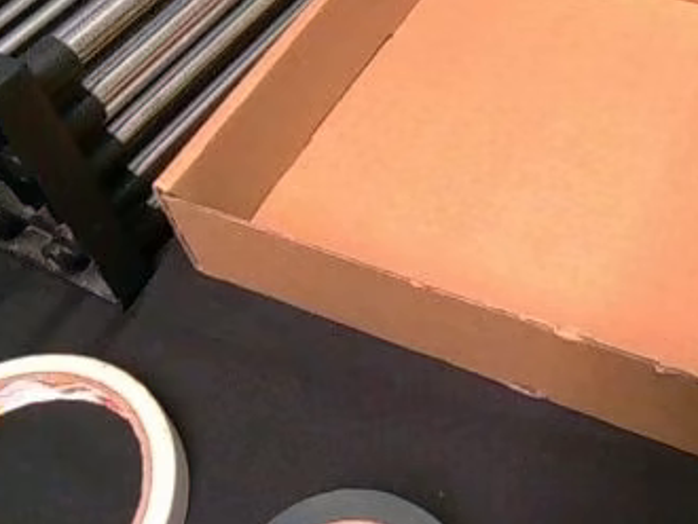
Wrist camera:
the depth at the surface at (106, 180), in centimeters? 26.5 centimeters or so.
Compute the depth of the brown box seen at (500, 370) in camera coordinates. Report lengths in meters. About 0.234 meters from the camera.
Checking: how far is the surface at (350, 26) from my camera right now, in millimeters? Depth: 322 millimeters.
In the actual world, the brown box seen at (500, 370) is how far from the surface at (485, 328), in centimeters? They're about 1.9 centimeters apart.
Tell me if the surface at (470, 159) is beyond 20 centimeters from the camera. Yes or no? Yes.
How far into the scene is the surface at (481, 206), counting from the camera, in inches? It's roughly 11.1 inches from the lens.
